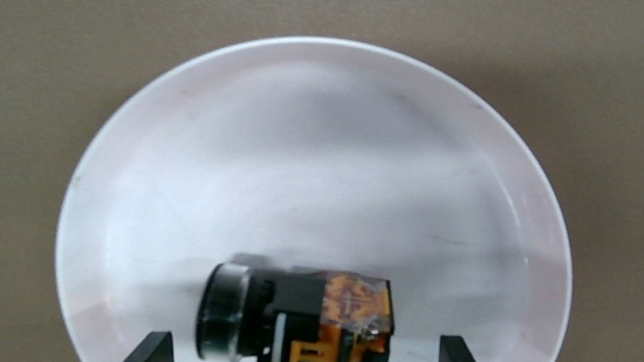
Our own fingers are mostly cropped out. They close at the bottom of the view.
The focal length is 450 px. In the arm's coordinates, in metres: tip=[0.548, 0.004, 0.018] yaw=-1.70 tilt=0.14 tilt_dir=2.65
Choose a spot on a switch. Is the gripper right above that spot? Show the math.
Switch: at (315, 330)
Spot straight below the gripper: (310, 346)
Error right in the picture ≈ 0.003 m
Error up in the picture ≈ 0.013 m
Picture right, in the arm's axes = (cos(yaw), sin(yaw)) = (cos(-1.70), sin(-1.70)) = (-0.129, -0.992)
Picture up, in the arm's axes = (-sin(yaw), cos(yaw)) = (0.992, -0.129)
Move = error right * picture right + error up * picture up = 0.003 * (-0.129, -0.992) + 0.013 * (0.992, -0.129) = (0.013, -0.005) m
New position = tip + move = (0.548, 0.004) + (0.013, -0.005) = (0.561, -0.001) m
Distance to move = sqrt(0.013^2 + (-0.005)^2) = 0.014 m
Lined up (within 0.02 m)? 0.014 < 0.02, so yes
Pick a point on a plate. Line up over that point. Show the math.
Plate: at (315, 144)
Spot straight below the gripper: (310, 346)
Error right in the picture ≈ 0.002 m
Error up in the picture ≈ 0.071 m
Picture right, in the arm's axes = (cos(yaw), sin(yaw)) = (cos(-1.70), sin(-1.70)) = (-0.129, -0.992)
Picture up, in the arm's axes = (-sin(yaw), cos(yaw)) = (0.992, -0.129)
Move = error right * picture right + error up * picture up = 0.002 * (-0.129, -0.992) + 0.071 * (0.992, -0.129) = (0.070, -0.011) m
New position = tip + move = (0.548, 0.004) + (0.070, -0.011) = (0.618, -0.007) m
Distance to move = sqrt(0.070^2 + (-0.011)^2) = 0.071 m
Lined up before moving (within 0.02 m)? 0.071 >= 0.02, so no
